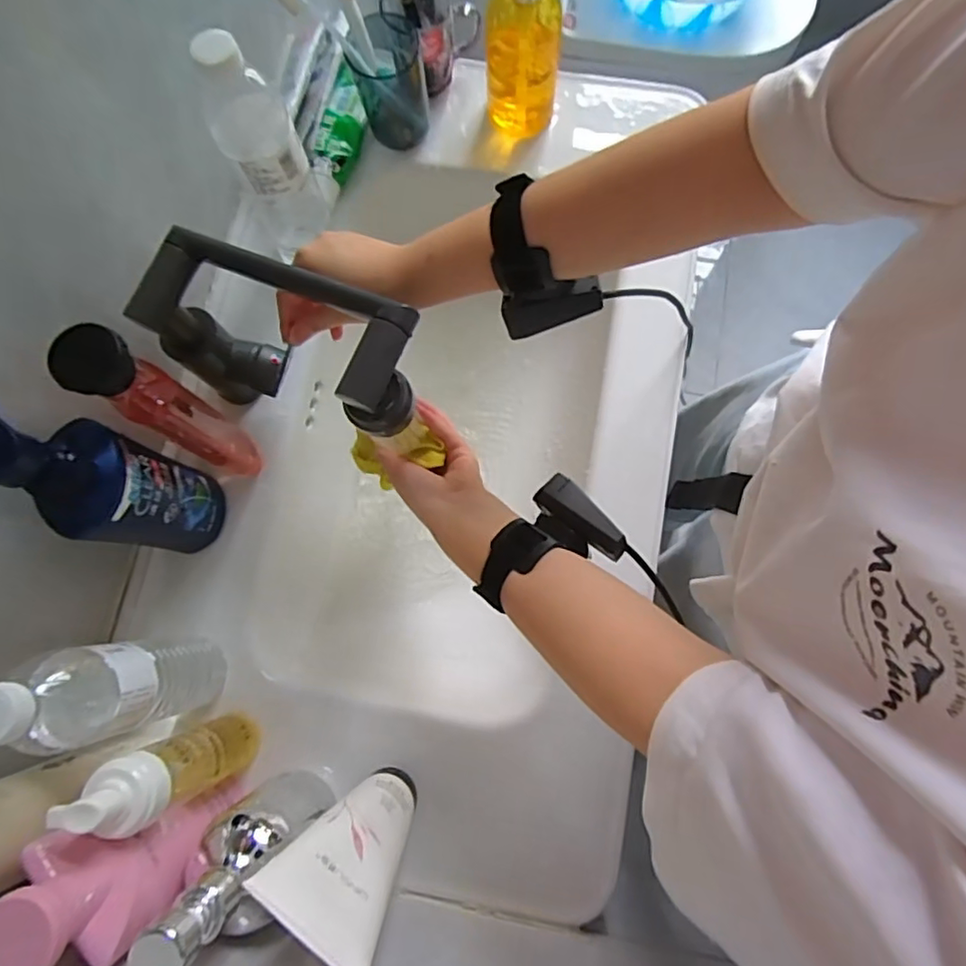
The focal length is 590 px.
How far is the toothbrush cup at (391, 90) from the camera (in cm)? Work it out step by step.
Opposite edges: (375, 13), (398, 151)
Real span: about 13.9 cm
Span in pixels = sqrt((398 - 375)^2 + (151 - 13)^2) = 140 px
Depth = focal length * real span / span in pixels = 590 * 13.9 / 140 = 58.6 cm
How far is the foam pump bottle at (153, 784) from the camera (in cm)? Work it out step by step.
Opposite edges: (49, 830), (249, 718)
Real span: about 16.5 cm
Span in pixels = sqrt((249 - 49)^2 + (830 - 718)^2) = 229 px
Depth = focal length * real span / span in pixels = 590 * 16.5 / 229 = 42.5 cm
